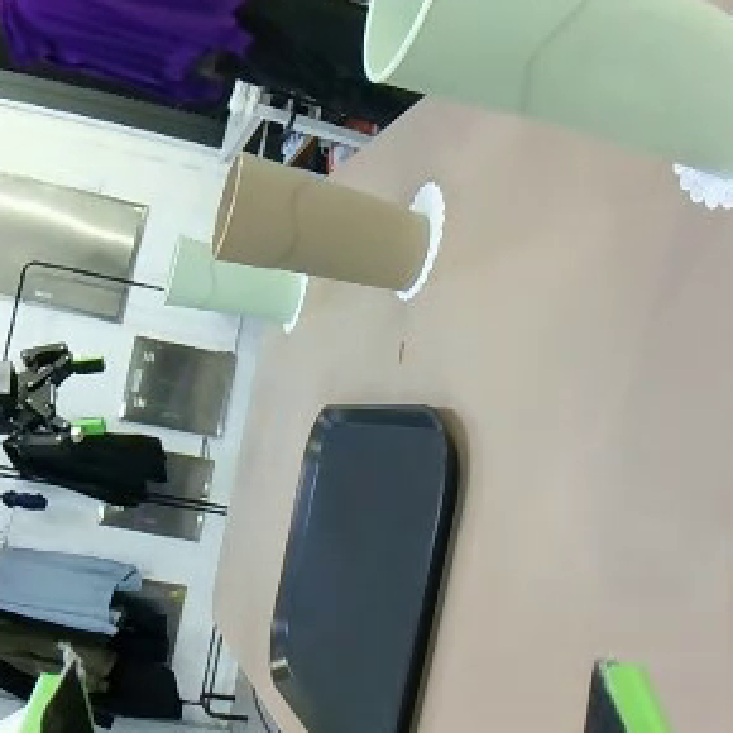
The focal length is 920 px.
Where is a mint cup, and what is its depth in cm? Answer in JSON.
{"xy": [504, 11], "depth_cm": 27.7}
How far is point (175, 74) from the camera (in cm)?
249.4
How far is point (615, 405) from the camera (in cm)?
41.4
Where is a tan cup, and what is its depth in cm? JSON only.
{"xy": [284, 218], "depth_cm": 65.1}
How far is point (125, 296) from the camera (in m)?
4.40
